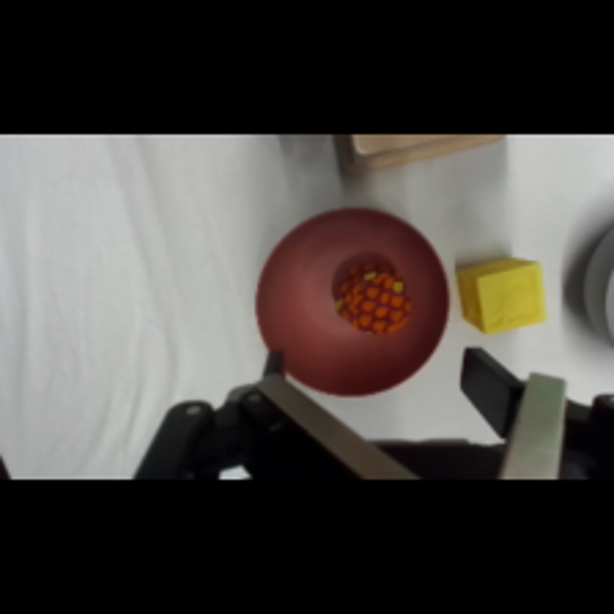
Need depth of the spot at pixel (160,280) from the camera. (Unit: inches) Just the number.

14.2

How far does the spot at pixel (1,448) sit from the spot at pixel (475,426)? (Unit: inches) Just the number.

23.2

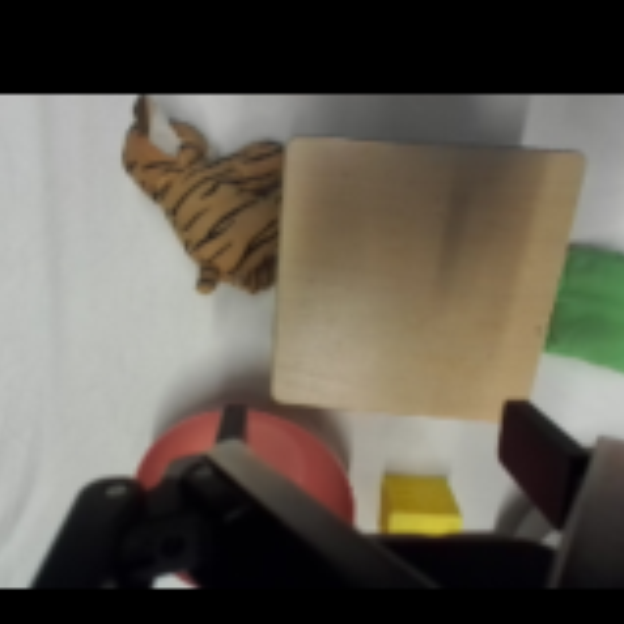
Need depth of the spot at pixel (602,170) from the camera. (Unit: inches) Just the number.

13.9

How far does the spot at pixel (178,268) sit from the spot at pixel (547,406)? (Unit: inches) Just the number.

12.5

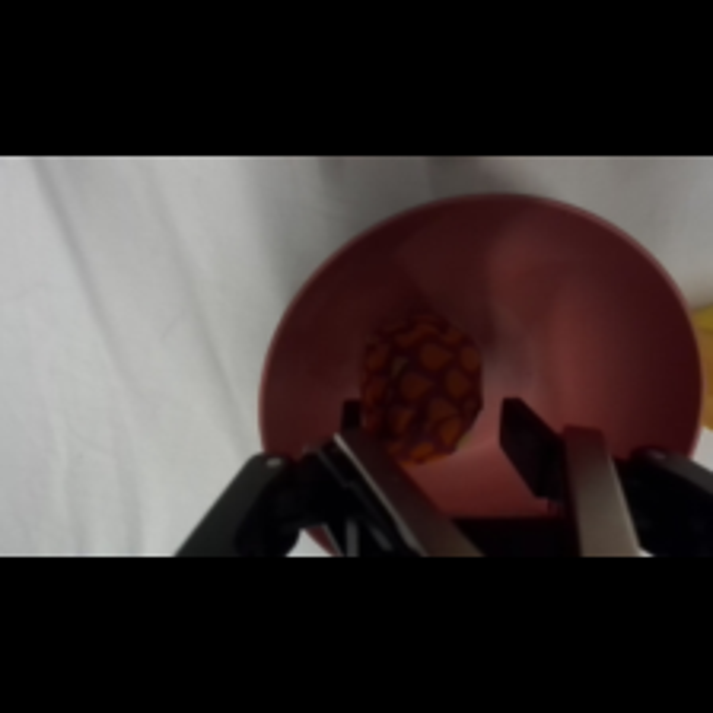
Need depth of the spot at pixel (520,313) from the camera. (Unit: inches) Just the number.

7.7

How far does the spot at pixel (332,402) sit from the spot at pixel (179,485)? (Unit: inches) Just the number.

4.7

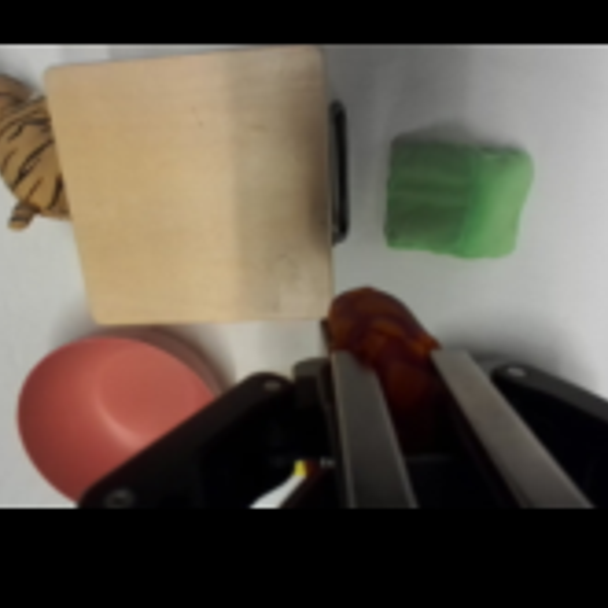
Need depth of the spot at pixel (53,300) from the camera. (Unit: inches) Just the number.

14.8

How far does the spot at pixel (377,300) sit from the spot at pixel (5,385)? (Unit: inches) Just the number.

16.2

